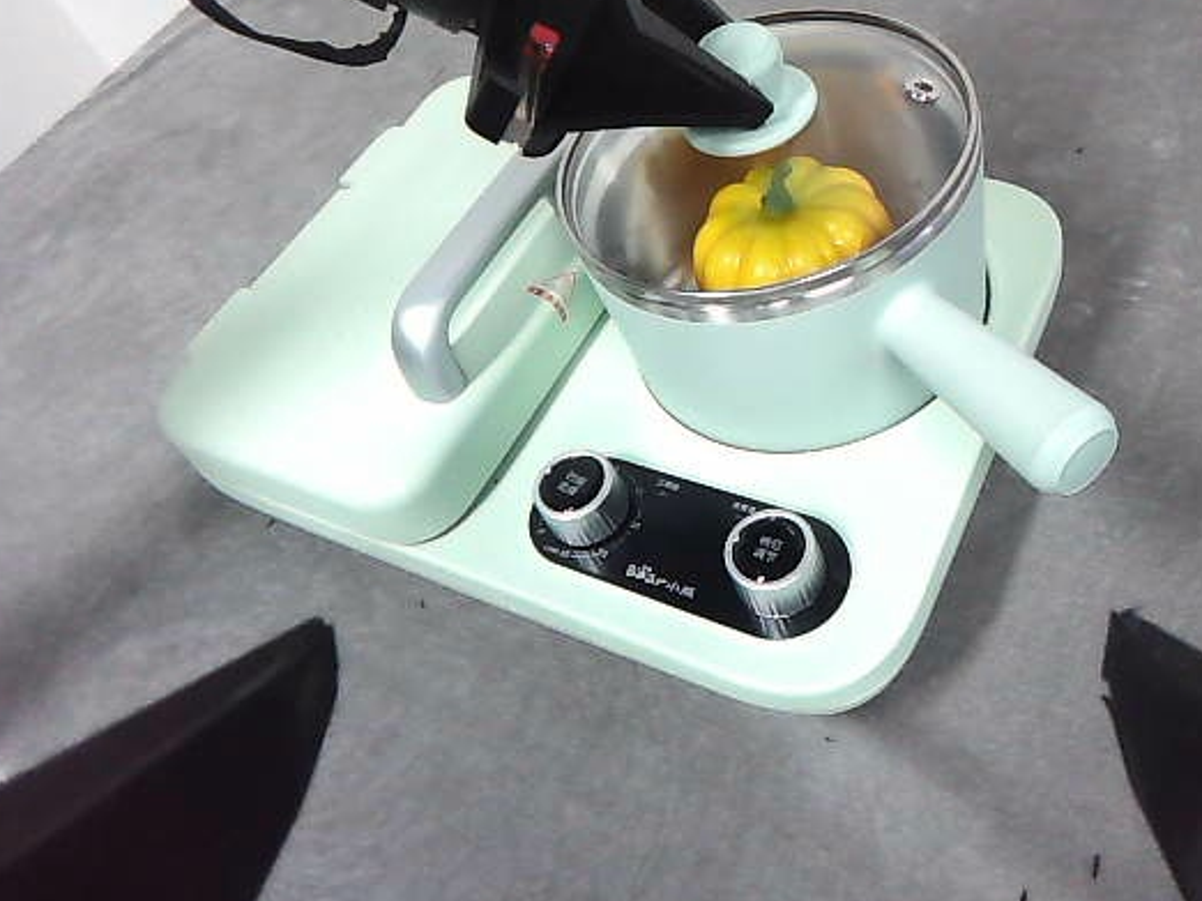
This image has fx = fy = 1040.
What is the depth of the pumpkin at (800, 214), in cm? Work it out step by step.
Actual span ≈ 7.2 cm
Edges: (693, 245), (875, 193)
Span in pixels = √((875 - 693)² + (245 - 193)²) = 189 px
Distance from the camera = focal length × actual span / span in pixels = 1040 × 7.2 / 189 = 39.6 cm
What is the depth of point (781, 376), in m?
0.367
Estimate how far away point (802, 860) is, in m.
0.365
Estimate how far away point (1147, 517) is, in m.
0.413
